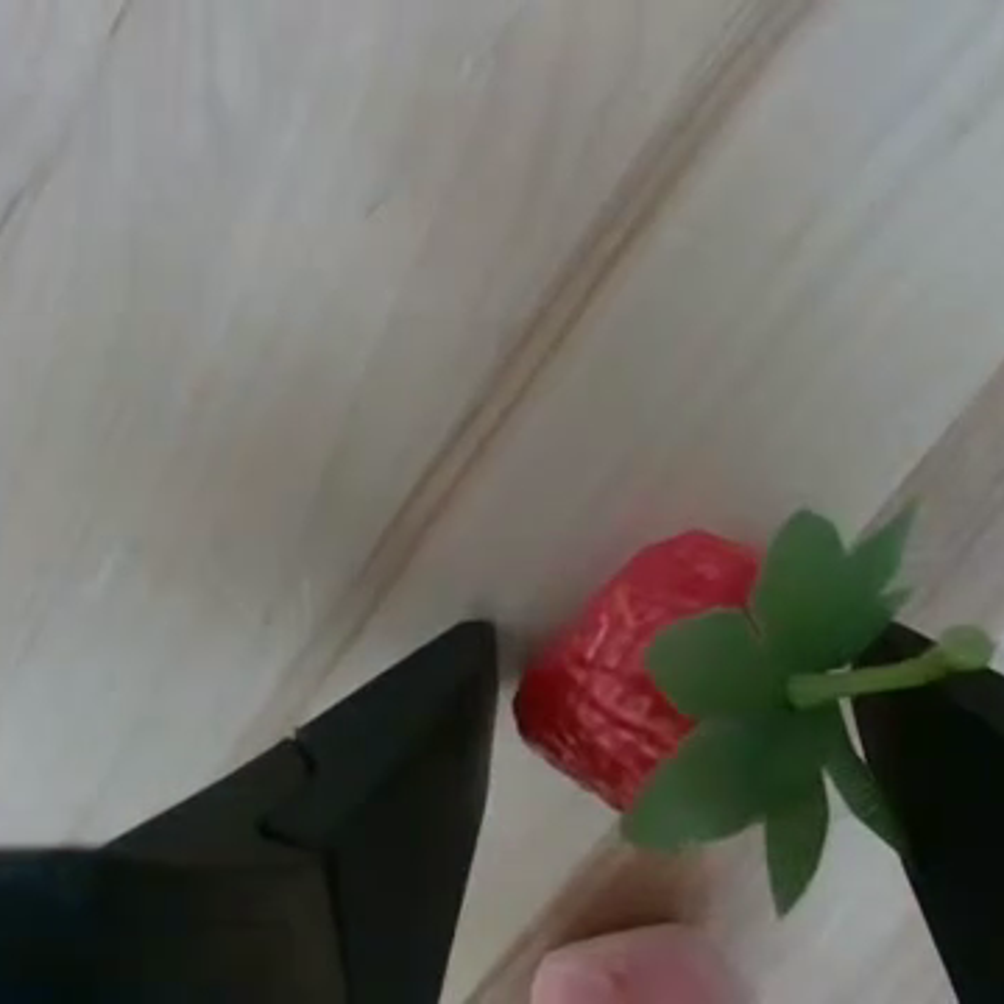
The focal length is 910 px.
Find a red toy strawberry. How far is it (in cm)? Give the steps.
Pixel: (631, 667)
Endpoints: (552, 764), (738, 542)
Apparent size = √((738 − 552)² + (764 − 542)²) = 290 px
Physical size ≈ 3.3 cm
Distance = focal length × physical size / apparent size = 910 × 3.3 / 290 = 10.4 cm
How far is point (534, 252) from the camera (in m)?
0.09
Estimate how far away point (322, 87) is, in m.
0.09
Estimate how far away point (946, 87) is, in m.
0.09
